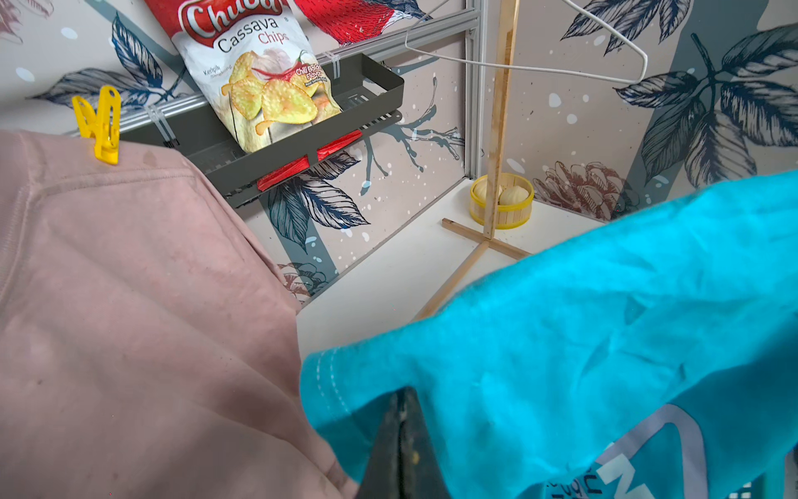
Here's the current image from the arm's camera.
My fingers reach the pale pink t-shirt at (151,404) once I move 15.6cm left, 7.6cm down and 5.3cm forward.
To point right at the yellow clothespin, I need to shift 21.6cm left and 6.8cm up.
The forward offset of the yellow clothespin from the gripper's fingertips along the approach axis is 15.3cm.
